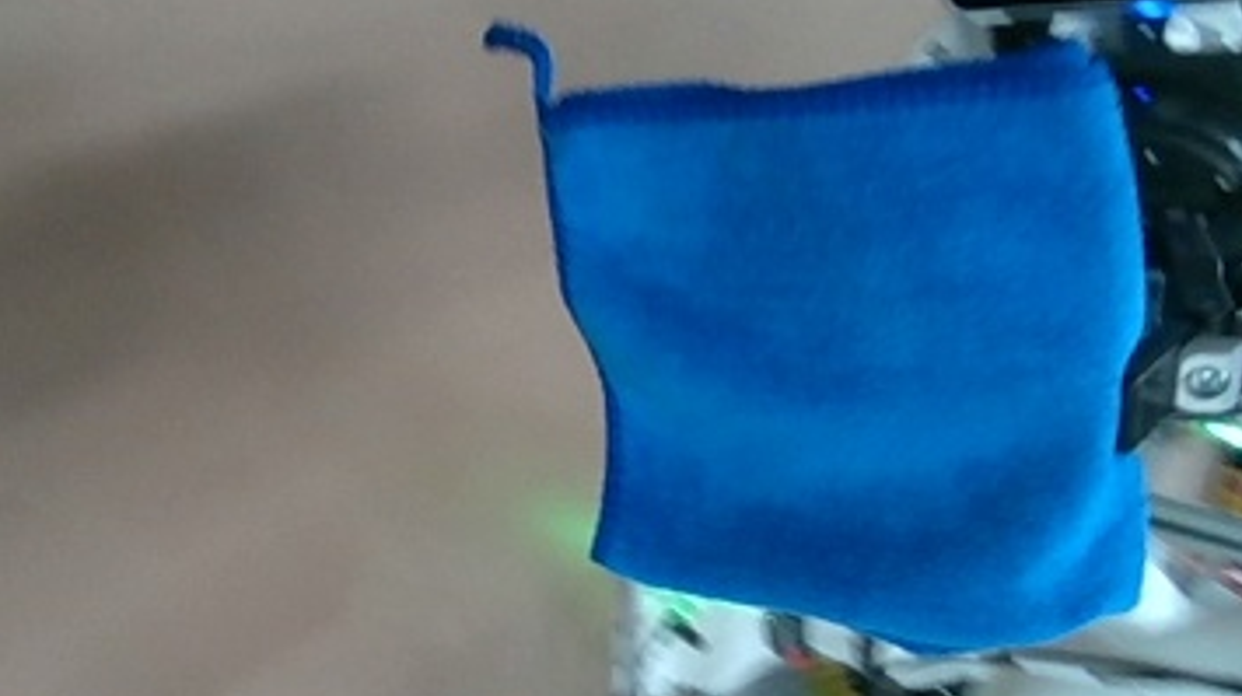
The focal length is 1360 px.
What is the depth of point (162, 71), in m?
0.625
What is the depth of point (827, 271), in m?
0.344
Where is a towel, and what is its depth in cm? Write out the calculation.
Location: (851, 295)
Edges: (586, 337), (1138, 337)
Apparent size = 1138 - 586 = 552 px
Physical size: about 13.9 cm
Distance from the camera = focal length * physical size / apparent size = 1360 * 13.9 / 552 = 34.2 cm
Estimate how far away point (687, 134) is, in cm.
35.1
